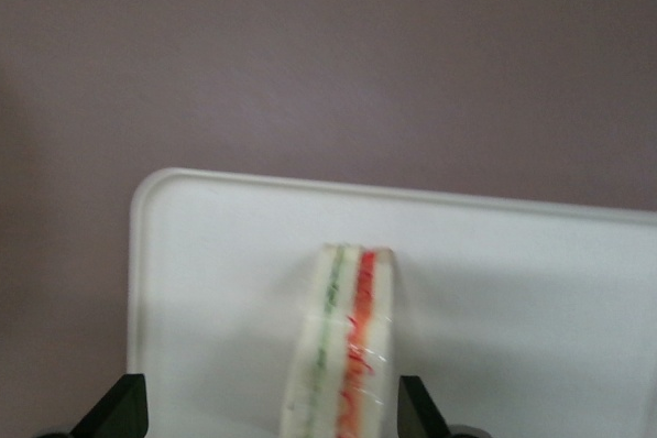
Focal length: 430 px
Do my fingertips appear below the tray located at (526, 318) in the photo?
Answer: yes
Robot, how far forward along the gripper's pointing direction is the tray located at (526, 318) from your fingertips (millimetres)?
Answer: 116 mm
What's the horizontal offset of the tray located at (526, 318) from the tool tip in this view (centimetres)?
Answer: right by 15.8 cm
